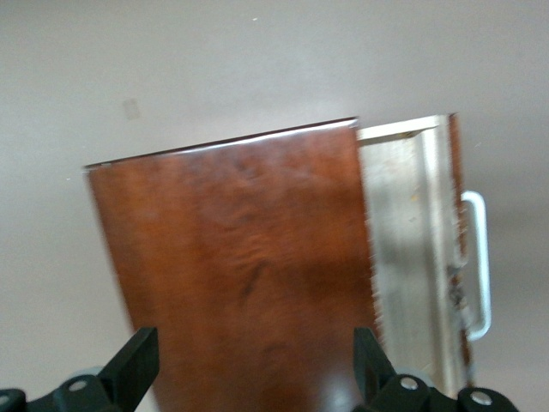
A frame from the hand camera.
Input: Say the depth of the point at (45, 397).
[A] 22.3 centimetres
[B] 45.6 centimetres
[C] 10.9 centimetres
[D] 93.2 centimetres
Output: C
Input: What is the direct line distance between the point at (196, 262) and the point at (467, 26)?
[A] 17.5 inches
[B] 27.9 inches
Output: A
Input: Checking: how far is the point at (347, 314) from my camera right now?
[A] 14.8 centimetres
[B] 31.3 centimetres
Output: B
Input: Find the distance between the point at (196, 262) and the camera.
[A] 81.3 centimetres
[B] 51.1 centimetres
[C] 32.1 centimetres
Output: C
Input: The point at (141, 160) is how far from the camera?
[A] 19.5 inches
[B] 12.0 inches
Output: B
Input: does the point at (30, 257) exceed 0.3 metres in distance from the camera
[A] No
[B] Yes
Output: B
